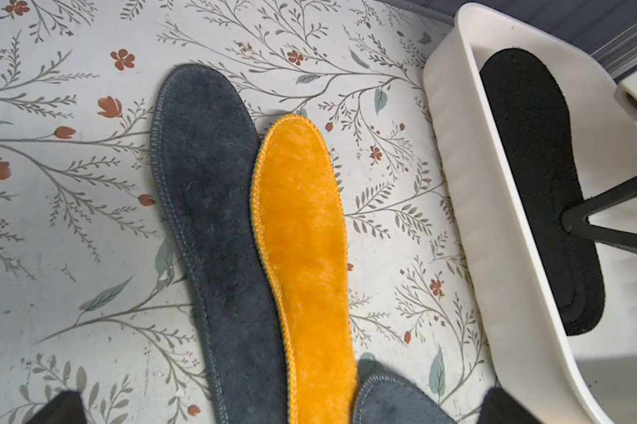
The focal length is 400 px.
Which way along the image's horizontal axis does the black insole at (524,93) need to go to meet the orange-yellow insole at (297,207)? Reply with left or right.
left
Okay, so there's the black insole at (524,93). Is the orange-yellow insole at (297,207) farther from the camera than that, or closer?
closer
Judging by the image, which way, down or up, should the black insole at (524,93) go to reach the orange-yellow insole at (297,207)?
down
